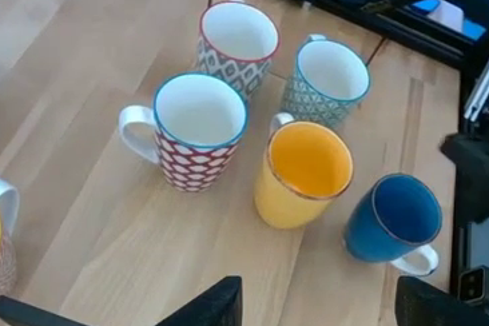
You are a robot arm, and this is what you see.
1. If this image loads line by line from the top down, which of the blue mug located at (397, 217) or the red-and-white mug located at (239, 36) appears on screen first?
the red-and-white mug
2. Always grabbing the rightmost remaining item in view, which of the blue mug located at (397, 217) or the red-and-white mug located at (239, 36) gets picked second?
the red-and-white mug
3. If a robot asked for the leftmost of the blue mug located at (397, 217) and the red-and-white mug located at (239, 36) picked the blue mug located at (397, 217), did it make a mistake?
yes
